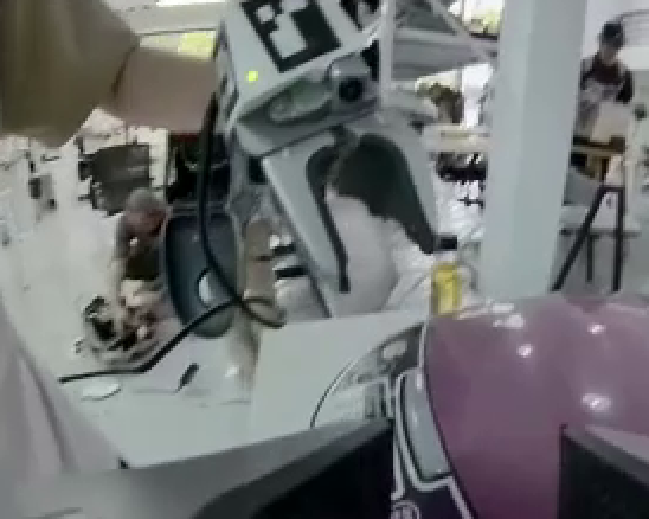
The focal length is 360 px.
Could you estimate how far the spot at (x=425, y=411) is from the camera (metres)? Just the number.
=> 0.187
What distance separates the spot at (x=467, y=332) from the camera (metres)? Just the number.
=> 0.230
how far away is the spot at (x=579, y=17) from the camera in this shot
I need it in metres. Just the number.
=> 0.889
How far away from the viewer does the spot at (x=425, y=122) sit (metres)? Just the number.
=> 1.816
